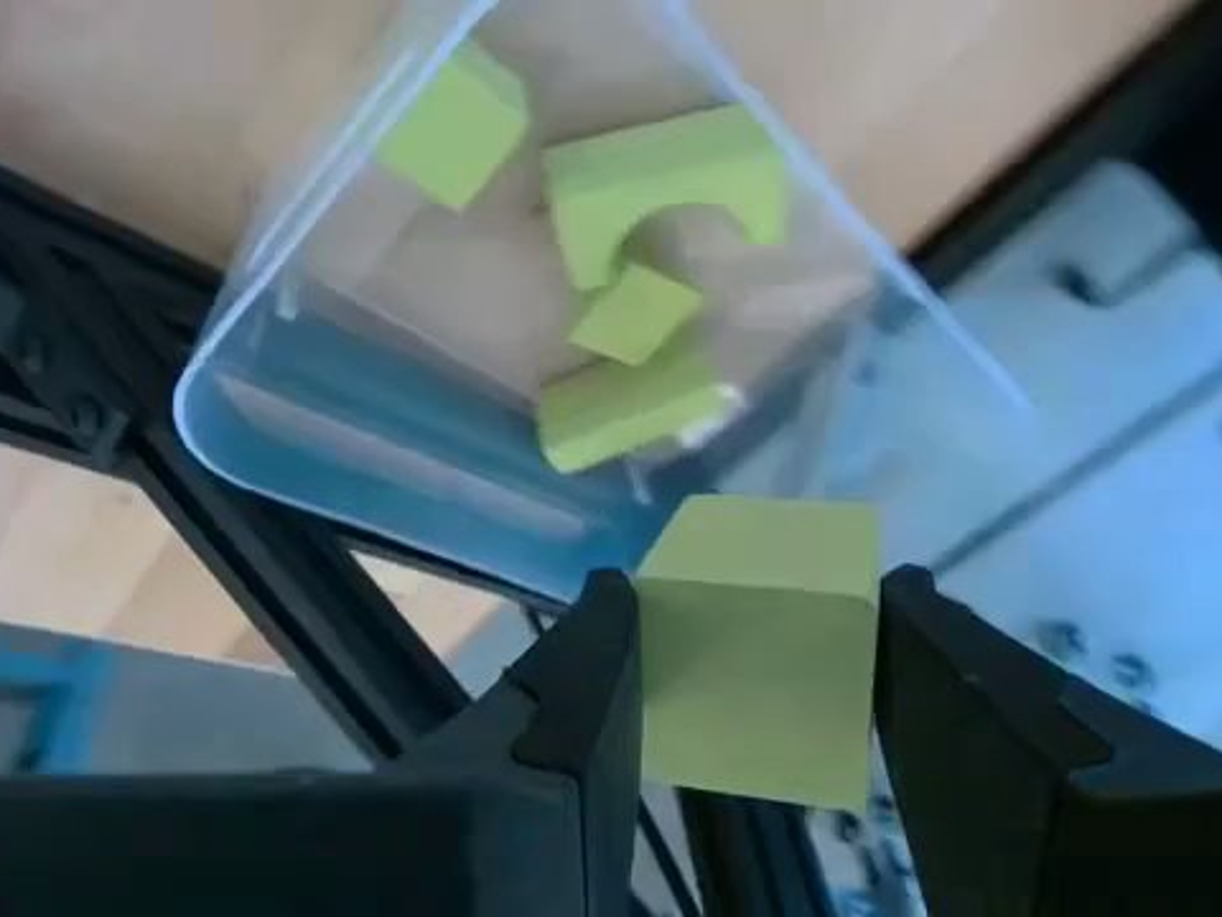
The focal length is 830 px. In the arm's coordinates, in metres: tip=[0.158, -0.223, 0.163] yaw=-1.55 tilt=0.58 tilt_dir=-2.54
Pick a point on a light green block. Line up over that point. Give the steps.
Light green block: pixel (757, 648)
Spot straight below the gripper: (744, 612)
Gap right in the picture ≈ -0.005 m
Gap up in the picture ≈ 0.013 m (as if seen from straight overhead; perspective puts the point's pixel below the landing spot)
Picture right, in the arm's axes = (cos(yaw), sin(yaw)) = (cos(-1.55), sin(-1.55)) = (0.021, -1.000)
Picture up, in the arm's axes = (-sin(yaw), cos(yaw)) = (1.000, 0.021)
Move = gap right * picture right + gap up * picture up = -0.005 * (0.021, -1.000) + 0.013 * (1.000, 0.021) = (0.013, 0.005) m
Target = tip + move = (0.158, -0.223) + (0.013, 0.005) = (0.171, -0.218) m
Length of the move = sqrt(0.013^2 + 0.005^2) = 0.014 m
Lined up to begin with (within 0.02 m)? 0.014 < 0.02, so yes
